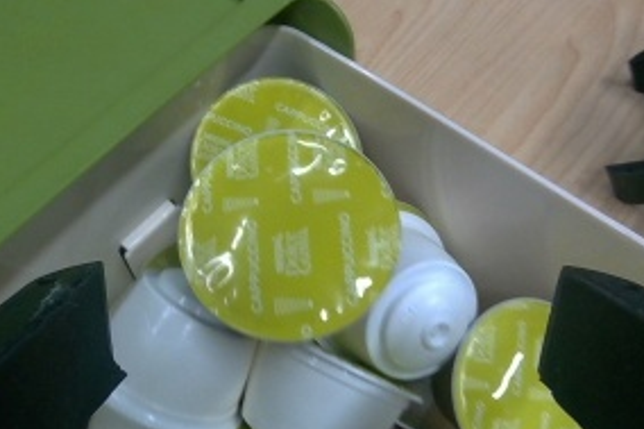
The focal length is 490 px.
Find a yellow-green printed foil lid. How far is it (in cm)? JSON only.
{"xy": [289, 232], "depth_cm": 11.7}
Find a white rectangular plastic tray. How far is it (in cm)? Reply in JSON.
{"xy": [515, 230], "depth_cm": 14.4}
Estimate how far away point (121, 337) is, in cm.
12.7
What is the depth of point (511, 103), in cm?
28.5
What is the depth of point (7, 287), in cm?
12.8
